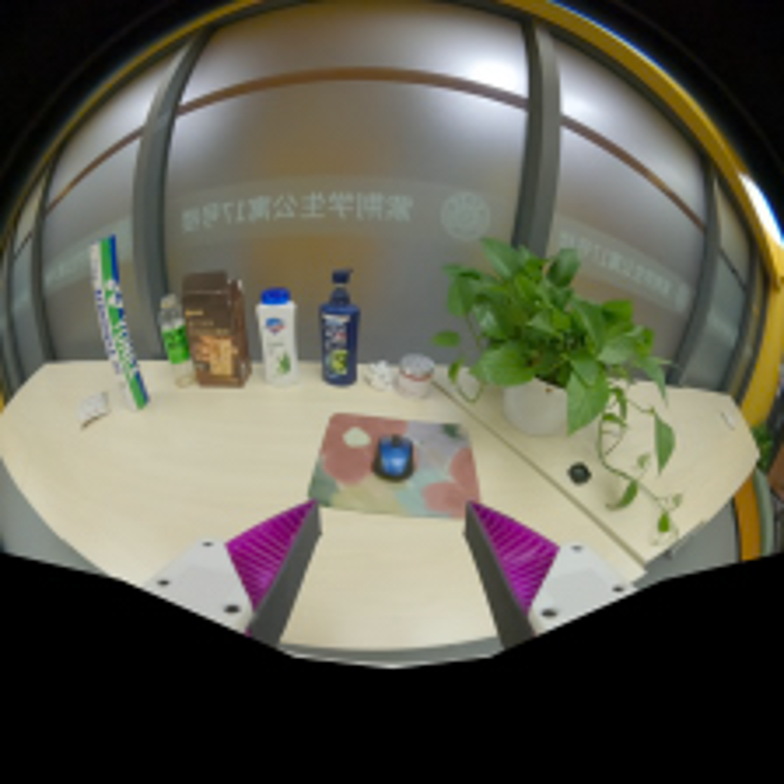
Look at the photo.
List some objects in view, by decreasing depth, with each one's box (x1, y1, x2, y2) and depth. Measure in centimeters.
1. crumpled white tissue: [364, 360, 392, 392]; 65.3 cm
2. small white jar: [396, 354, 434, 399]; 60.2 cm
3. dark blue pump bottle: [318, 270, 360, 385]; 55.9 cm
4. white bottle: [256, 287, 298, 385]; 53.3 cm
5. white bottle: [158, 294, 196, 385]; 49.9 cm
6. brown box: [182, 273, 252, 388]; 49.2 cm
7. colorful mouse pad: [308, 413, 480, 518]; 46.7 cm
8. small black round object: [567, 462, 592, 483]; 46.5 cm
9. blue computer mouse: [371, 434, 413, 480]; 44.8 cm
10. green potted plant: [444, 238, 682, 539]; 44.6 cm

